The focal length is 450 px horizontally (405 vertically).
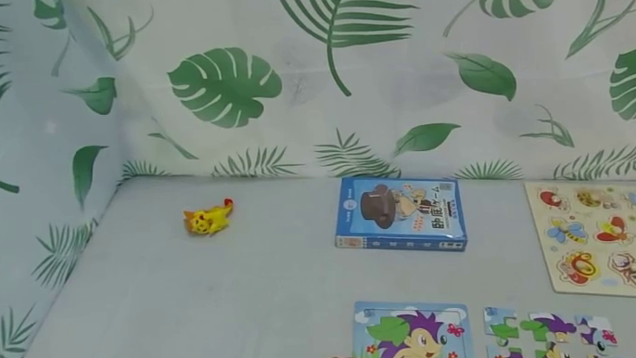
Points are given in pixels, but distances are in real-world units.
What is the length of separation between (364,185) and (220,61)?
29.8 cm

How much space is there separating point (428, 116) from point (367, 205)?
17.6 centimetres

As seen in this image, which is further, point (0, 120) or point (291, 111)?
point (291, 111)

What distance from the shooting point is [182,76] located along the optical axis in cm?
59.8

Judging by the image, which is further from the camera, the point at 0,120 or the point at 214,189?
the point at 214,189

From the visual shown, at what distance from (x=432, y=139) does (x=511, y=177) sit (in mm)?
175

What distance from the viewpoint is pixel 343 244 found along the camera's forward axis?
2.179ft

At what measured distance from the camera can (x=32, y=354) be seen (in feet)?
1.939

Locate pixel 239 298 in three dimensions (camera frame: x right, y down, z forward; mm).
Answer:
(-105, 179, 625)

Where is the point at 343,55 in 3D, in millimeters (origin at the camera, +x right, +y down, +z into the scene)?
(35, -181, 585)

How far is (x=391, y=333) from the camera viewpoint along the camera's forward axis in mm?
571

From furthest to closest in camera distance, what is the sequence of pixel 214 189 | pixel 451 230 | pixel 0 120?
pixel 214 189 > pixel 451 230 > pixel 0 120

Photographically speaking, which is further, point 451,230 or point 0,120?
point 451,230

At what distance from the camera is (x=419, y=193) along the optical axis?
2.281 feet

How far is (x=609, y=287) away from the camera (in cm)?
58.6

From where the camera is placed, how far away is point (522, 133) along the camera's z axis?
0.651 metres

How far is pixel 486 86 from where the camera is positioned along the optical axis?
58.4 centimetres

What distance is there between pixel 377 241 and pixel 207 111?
1.052 ft

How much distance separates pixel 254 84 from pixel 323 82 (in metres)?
0.095

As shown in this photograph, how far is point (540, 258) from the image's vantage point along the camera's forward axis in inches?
24.62

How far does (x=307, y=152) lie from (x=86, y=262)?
370 mm

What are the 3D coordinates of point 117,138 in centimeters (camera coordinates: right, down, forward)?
(-31.6, -7.2, 73.8)

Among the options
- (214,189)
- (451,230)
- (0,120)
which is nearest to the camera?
(0,120)
